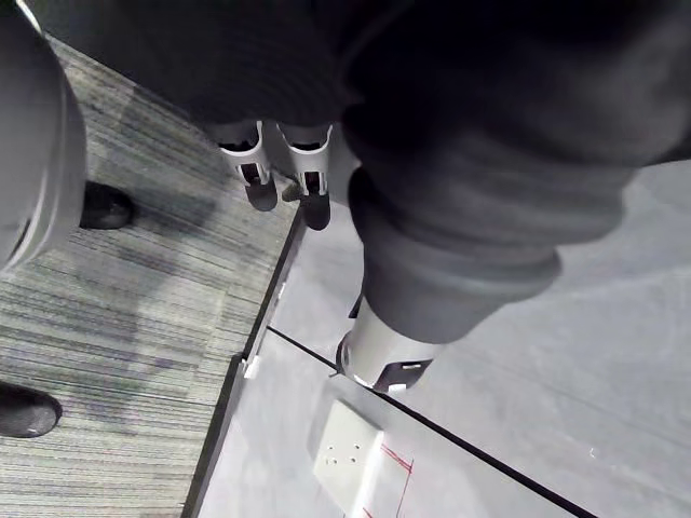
The surface at (389, 352) appears at a camera distance of 3.8 inches.
The camera is separated from the surface at (310, 214) by 8.0 inches.
Relative to the camera, the surface at (17, 331) sits at a depth of 18.3 inches.
In this image, the depth of the surface at (376, 342) is roughly 3.8 inches.
The distance from the camera to the surface at (671, 447) exceeds that to the surface at (425, 261) by 3.1 inches.
The Euclidean distance from the surface at (389, 352) to the surface at (17, 331) measures 24.2 inches.
The distance from the camera to the surface at (261, 246) is 24.9 inches.
Taking depth into account, the surface at (671, 447) and the surface at (261, 246) are 23.4 inches apart.
